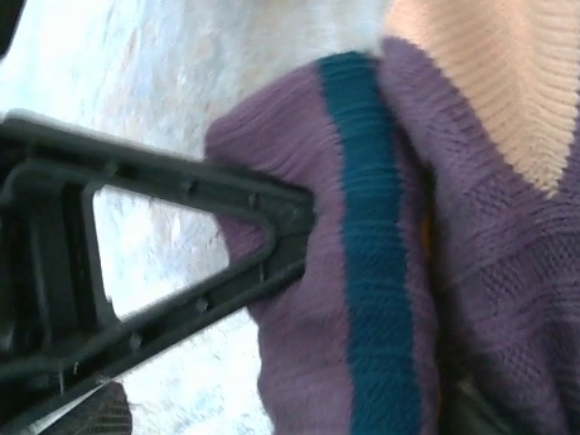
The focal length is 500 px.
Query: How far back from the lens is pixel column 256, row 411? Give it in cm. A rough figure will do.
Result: 16
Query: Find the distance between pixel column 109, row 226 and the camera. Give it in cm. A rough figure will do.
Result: 29
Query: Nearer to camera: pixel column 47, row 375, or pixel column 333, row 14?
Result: pixel column 47, row 375
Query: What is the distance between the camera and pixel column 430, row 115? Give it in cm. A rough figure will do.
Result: 9
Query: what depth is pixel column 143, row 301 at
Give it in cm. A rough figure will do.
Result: 24
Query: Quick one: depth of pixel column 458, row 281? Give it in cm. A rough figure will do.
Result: 8
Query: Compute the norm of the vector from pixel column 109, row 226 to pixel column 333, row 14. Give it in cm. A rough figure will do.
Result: 20
